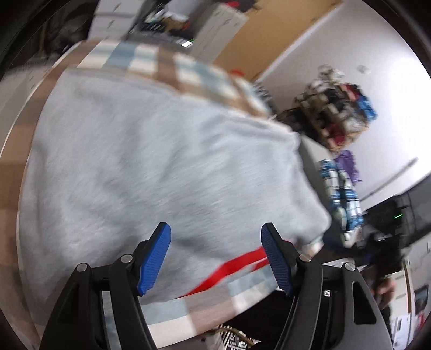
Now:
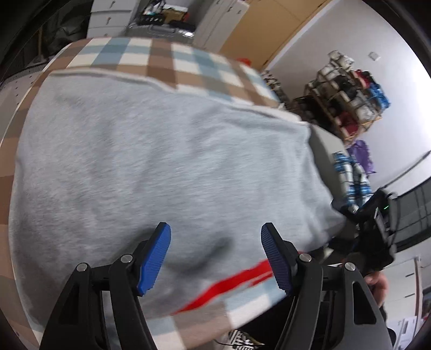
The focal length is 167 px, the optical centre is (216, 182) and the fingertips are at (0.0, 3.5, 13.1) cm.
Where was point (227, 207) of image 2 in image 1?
[230, 204]
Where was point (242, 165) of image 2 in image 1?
[242, 168]
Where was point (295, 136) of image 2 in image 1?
[284, 145]
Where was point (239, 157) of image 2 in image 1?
[239, 160]
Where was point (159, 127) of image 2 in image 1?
[171, 130]
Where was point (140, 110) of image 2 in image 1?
[152, 113]
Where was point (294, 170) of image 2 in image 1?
[285, 174]
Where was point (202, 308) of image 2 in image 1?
[210, 290]
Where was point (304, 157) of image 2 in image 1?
[293, 164]
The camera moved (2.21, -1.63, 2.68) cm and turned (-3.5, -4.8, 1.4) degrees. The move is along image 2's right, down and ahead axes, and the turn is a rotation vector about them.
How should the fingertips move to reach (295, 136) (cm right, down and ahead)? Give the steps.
In image 1: (284, 145)
Lens distortion: too large to triangulate
Depth by eye ≈ 25.2 cm
Right of the camera ≈ 13.4 cm
Down from the camera ≈ -8.0 cm
From the fingertips = (right, down, depth) - fingertips = (13.4, -8.0, 25.2) - (0.0, 3.5, 13.1) = (13.4, -11.5, 12.1) cm
Would closing now pinch that exact spot? no
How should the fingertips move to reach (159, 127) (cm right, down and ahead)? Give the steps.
In image 1: (171, 130)
Lens distortion: too large to triangulate
Depth by eye ≈ 13.6 cm
Right of the camera ≈ -5.1 cm
Down from the camera ≈ -5.0 cm
From the fingertips = (right, down, depth) - fingertips = (-5.1, -5.0, 13.6) - (0.0, 3.5, 13.1) = (-5.1, -8.5, 0.5) cm
Would closing now pinch that exact spot? no
